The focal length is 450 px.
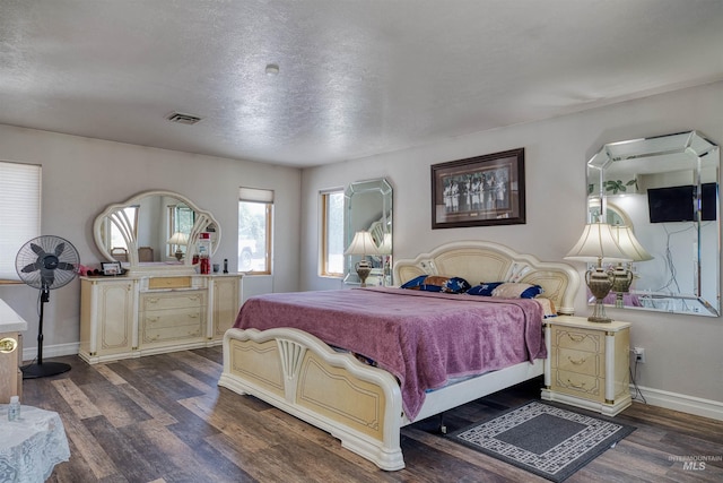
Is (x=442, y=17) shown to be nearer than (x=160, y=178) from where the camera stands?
Yes

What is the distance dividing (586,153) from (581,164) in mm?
104

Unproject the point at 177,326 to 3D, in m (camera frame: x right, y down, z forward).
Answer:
(-2.15, 0.99, 5.23)

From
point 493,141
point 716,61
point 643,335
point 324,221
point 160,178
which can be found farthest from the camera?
point 324,221

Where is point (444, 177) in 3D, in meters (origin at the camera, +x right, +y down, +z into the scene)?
(0.93, -0.72, 4.99)

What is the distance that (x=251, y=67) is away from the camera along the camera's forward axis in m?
3.00

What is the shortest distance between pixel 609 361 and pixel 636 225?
44.1 inches

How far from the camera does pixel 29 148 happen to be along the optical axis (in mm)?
4648

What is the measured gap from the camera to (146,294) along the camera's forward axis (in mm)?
5004

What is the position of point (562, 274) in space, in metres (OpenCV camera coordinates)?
(1.78, 0.29, 3.96)

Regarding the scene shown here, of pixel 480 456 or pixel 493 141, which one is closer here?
pixel 480 456

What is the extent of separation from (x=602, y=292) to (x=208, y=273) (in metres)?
4.43

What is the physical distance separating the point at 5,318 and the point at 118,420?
1.70 meters

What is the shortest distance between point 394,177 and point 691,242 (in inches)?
124

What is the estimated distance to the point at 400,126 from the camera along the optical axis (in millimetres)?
4434

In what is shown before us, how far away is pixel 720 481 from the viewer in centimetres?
232

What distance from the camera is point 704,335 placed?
3275 millimetres

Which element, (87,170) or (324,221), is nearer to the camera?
(87,170)

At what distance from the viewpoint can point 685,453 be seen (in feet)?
8.68

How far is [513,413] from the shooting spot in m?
3.28

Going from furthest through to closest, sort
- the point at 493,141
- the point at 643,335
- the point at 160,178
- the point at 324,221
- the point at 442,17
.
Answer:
the point at 324,221 > the point at 160,178 > the point at 493,141 > the point at 643,335 > the point at 442,17

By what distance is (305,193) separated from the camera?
271 inches

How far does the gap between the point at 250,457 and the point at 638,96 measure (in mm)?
3854
